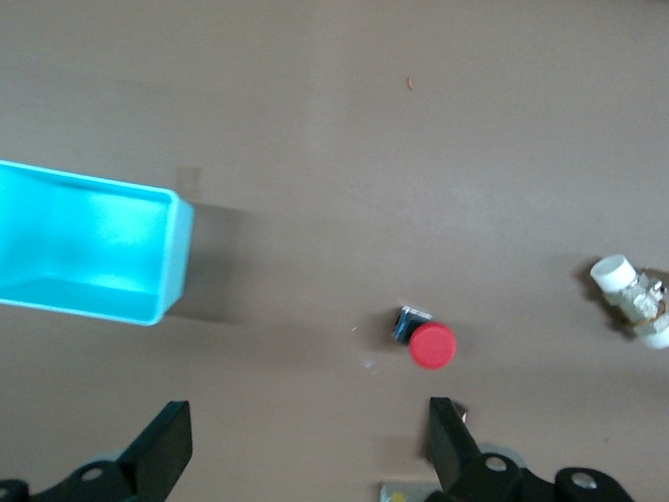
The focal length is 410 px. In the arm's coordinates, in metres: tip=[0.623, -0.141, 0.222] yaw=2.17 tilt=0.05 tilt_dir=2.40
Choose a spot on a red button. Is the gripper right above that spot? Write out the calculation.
Red button: at (433, 344)
Spot straight below the gripper: (314, 301)
Error right in the image ≈ 0.100 m
Error up in the image ≈ -0.028 m
Image right, in the arm's axes = (cos(yaw), sin(yaw)) = (cos(2.17), sin(2.17)) = (-0.564, 0.826)
Image up, in the arm's axes = (-sin(yaw), cos(yaw)) = (-0.826, -0.564)
Move = error right × image right + error up × image up = 0.100 × (-0.564, 0.826) + (-0.028) × (-0.826, -0.564) = (-0.033, 0.098) m
Target = tip + move = (0.623, -0.141) + (-0.033, 0.098) = (0.590, -0.043) m
Distance to move = √((-0.033)² + 0.098²) = 0.103 m
Lined up (within 0.02 m)? 0.103 ≥ 0.02, so no
